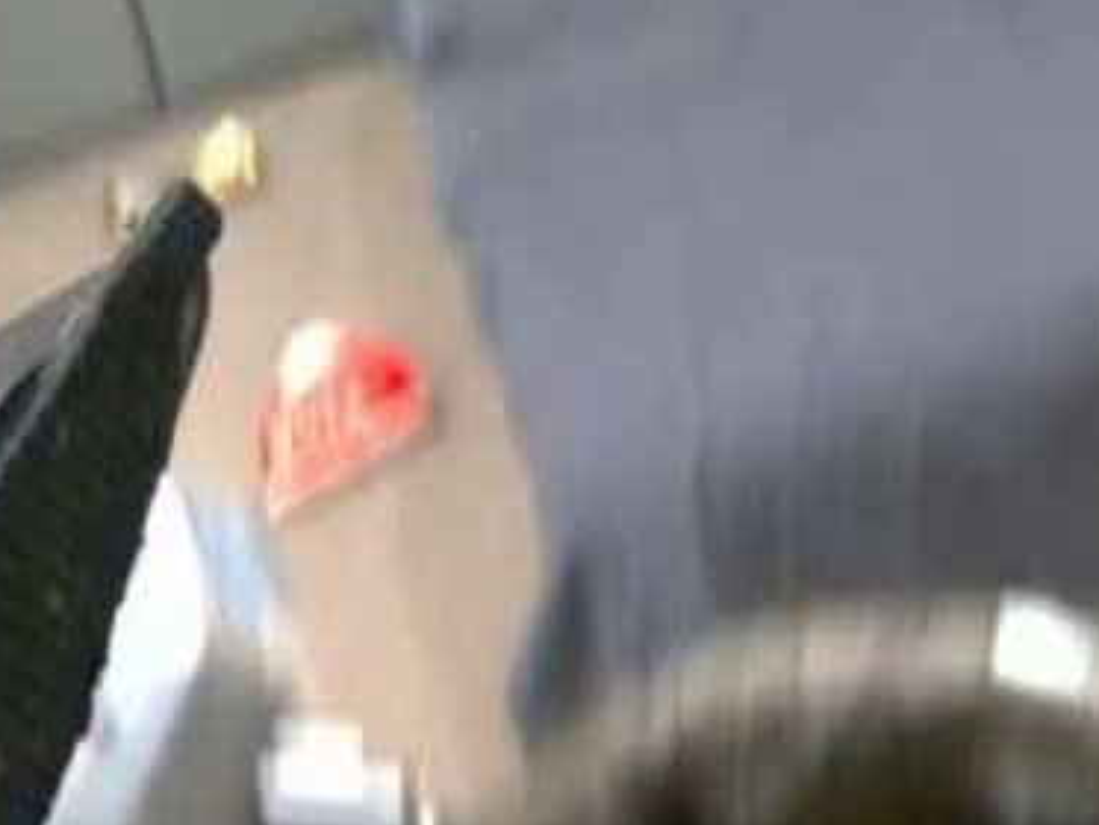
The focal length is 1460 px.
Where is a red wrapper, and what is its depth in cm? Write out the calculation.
Position in the image: (340, 405)
Edge pixels: (255, 442), (419, 360)
Size in pixels = sqrt((419 - 255)^2 + (442 - 360)^2) = 183 px
Physical size ≈ 16.6 cm
Depth = focal length * physical size / size in pixels = 1460 * 16.6 / 183 = 132.4 cm
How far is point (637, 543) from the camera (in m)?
0.702
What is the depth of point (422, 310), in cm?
150.7
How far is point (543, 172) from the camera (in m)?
0.957
